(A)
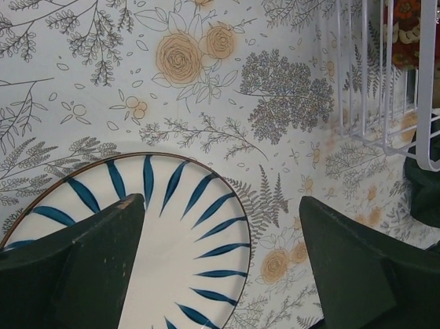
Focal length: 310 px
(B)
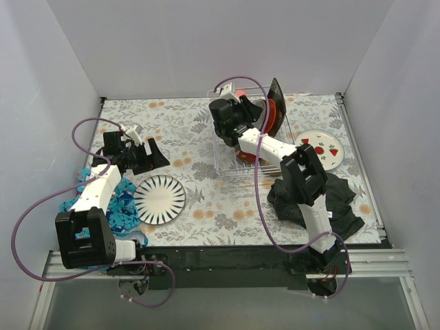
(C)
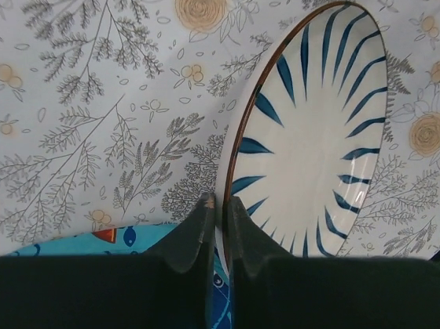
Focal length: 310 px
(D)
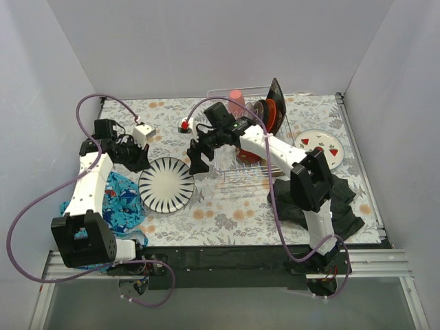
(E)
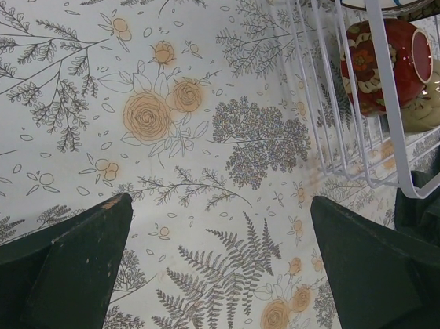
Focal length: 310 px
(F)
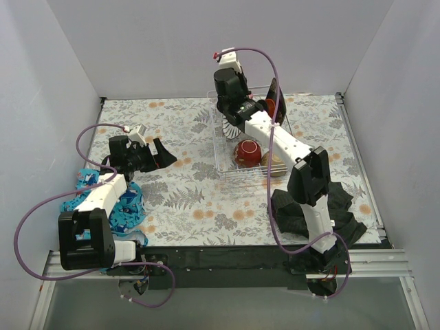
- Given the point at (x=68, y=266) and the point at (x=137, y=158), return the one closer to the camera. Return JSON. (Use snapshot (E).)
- {"answer": "point at (x=68, y=266)"}
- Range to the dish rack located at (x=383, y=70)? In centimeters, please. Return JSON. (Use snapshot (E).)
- {"answer_cm": 23.6}
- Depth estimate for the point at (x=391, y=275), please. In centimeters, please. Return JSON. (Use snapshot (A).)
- {"answer_cm": 6.9}
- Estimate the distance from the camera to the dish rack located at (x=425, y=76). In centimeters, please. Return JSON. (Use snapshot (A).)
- {"answer_cm": 22.9}
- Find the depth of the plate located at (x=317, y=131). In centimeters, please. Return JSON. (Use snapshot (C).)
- {"answer_cm": 20.4}
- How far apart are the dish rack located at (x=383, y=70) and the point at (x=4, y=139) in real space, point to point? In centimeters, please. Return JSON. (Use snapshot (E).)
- {"answer_cm": 27.0}
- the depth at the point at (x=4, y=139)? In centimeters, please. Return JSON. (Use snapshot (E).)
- {"answer_cm": 19.2}
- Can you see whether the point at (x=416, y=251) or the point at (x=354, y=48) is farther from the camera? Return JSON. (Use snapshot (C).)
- {"answer": "point at (x=416, y=251)"}
